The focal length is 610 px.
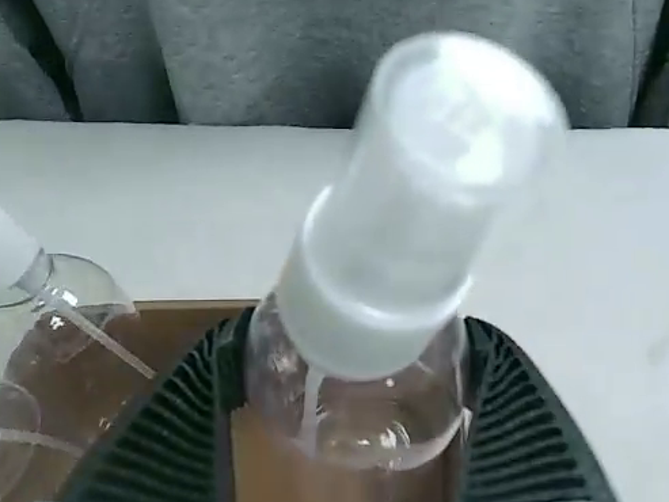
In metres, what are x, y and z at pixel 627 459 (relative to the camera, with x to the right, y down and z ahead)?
(0.112, 0.080, 0.229)

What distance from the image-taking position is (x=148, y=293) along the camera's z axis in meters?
0.313

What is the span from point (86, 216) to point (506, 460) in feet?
1.065

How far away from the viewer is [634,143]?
36.1 cm

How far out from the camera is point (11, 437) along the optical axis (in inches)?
6.48

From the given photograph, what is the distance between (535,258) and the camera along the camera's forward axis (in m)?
0.308

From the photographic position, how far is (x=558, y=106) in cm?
36.9

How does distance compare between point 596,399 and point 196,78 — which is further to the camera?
point 196,78

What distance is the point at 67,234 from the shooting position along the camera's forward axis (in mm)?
353

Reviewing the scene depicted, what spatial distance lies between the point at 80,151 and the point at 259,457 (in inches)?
10.30

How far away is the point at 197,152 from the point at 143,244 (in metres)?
0.087

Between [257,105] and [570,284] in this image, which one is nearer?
[570,284]

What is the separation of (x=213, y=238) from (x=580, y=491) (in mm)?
278

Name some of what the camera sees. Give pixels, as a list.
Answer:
- clear bottle [364, 414]

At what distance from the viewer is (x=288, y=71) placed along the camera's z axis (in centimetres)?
38.5

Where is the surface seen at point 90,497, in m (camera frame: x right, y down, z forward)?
(-0.032, 0.032, 0.081)

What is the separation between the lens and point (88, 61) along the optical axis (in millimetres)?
418
